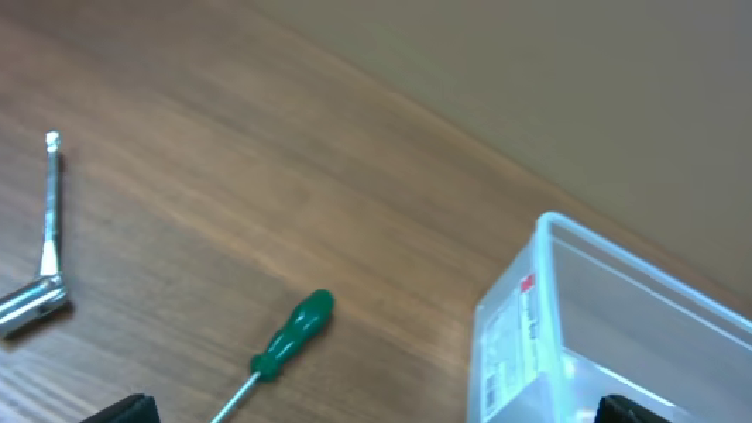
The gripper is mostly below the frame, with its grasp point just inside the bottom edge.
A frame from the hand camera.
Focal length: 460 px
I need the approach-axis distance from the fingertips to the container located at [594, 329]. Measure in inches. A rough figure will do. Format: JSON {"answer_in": 9}
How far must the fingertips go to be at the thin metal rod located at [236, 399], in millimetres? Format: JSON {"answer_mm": 164}
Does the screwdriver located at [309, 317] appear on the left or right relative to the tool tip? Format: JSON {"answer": "left"}
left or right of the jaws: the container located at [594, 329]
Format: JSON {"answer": "right"}
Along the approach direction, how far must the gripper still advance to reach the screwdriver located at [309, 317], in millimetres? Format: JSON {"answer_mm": 164}
